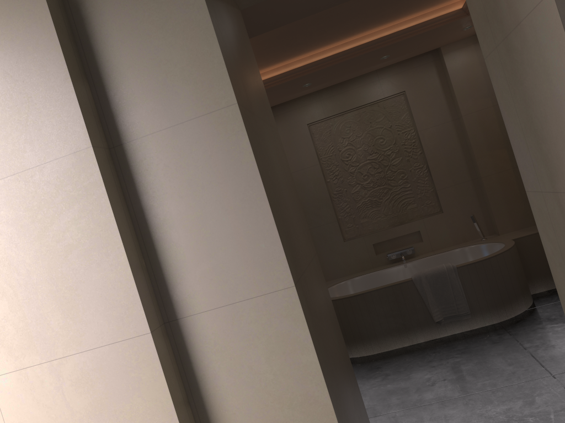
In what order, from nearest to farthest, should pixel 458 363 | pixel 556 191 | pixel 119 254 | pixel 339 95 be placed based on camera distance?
1. pixel 119 254
2. pixel 556 191
3. pixel 458 363
4. pixel 339 95

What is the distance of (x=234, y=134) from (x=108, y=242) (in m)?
0.54

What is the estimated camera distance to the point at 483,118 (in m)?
4.81

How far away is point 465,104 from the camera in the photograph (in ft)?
15.9

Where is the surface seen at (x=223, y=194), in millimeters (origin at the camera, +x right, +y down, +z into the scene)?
(-198, -56, 1637)

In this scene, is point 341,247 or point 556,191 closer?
point 556,191

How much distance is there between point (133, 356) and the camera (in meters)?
1.60

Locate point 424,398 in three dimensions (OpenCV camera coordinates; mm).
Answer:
(904, 1192, 3114)

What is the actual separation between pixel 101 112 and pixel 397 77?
156 inches

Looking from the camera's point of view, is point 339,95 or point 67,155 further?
point 339,95

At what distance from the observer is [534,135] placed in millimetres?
1925

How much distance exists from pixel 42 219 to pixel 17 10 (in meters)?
0.69

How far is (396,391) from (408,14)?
9.66ft

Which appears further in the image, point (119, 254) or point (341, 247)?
point (341, 247)

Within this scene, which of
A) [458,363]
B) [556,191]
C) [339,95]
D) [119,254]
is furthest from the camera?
[339,95]

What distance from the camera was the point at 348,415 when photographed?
1854 mm

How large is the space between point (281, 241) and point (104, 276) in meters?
0.59

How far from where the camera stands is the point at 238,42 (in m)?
2.03

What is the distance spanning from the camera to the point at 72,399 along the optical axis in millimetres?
1641

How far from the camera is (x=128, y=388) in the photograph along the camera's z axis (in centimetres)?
161

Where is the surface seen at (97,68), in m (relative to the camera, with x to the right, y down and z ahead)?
(-0.64, -0.49, 1.68)

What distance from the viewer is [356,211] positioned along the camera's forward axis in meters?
5.23

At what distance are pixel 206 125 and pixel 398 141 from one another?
3816 millimetres
